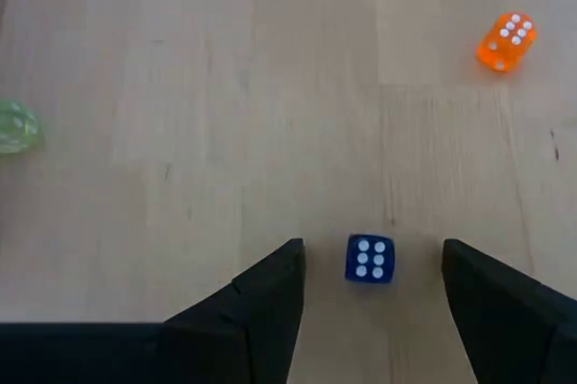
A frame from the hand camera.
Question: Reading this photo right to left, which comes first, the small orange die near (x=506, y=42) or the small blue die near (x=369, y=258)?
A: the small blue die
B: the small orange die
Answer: B

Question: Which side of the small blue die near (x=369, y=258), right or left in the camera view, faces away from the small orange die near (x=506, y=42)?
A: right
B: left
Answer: B

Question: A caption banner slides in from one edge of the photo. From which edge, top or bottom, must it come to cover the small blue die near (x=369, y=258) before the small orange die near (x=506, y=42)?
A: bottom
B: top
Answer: A

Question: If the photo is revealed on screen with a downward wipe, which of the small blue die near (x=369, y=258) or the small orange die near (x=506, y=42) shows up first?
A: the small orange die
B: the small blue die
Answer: A

